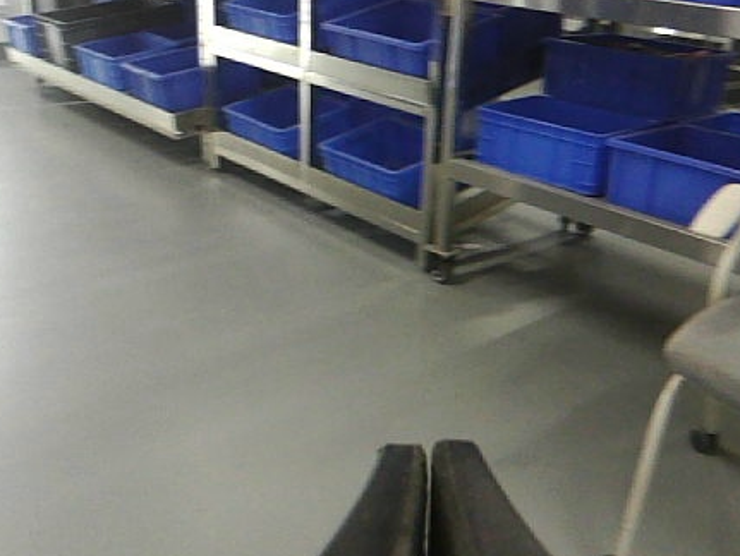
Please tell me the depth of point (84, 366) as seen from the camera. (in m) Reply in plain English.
The distance from the camera to point (84, 366) is 2.05 m.
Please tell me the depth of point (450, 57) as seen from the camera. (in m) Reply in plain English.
The distance from the camera to point (450, 57) is 2.40 m.
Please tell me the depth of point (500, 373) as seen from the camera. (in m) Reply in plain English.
The distance from the camera to point (500, 373) is 2.10 m.
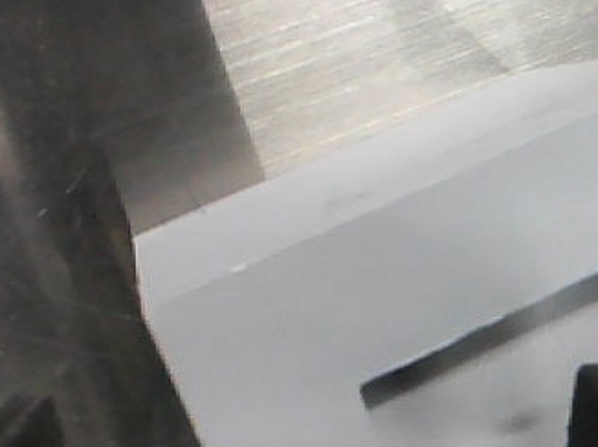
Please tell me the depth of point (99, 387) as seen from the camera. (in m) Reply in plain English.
The distance from the camera to point (99, 387) is 0.19 m.
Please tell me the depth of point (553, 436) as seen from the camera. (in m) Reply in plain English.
The distance from the camera to point (553, 436) is 0.14 m.
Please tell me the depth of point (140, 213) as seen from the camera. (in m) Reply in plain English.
The distance from the camera to point (140, 213) is 0.18 m.
